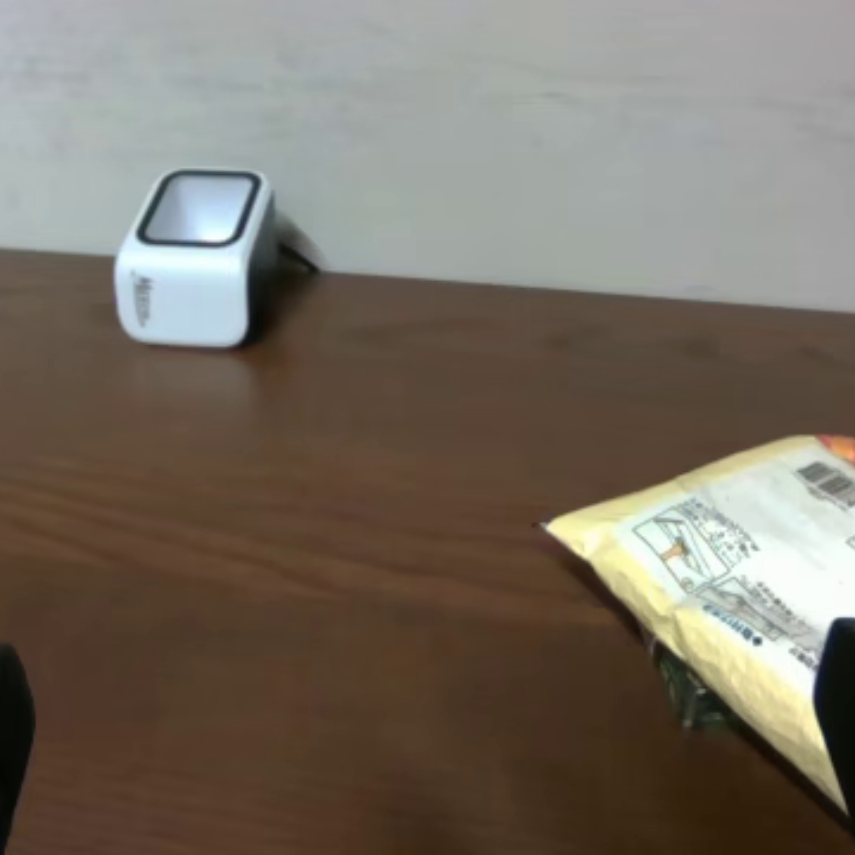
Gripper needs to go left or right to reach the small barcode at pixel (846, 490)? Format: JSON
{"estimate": "right"}
